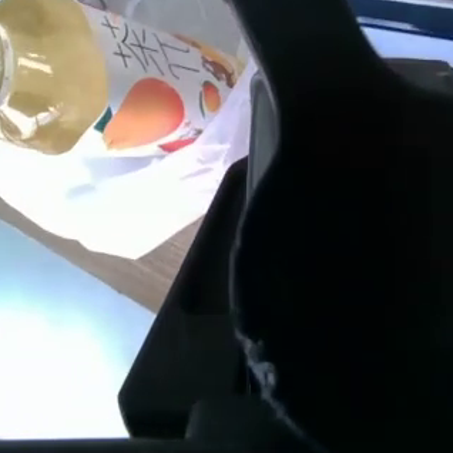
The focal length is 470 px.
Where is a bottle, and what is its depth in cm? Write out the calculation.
Location: (76, 81)
Edge pixels: (24, 147), (73, 0)
Size in the image = sqrt((73 - 24)^2 + (147 - 0)^2) = 155 px
Actual size: about 6.5 cm
Depth = focal length * actual size / size in the image = 470 * 6.5 / 155 = 19.7 cm
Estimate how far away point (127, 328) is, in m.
1.297
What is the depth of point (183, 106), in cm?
23.3
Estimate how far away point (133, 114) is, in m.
0.212
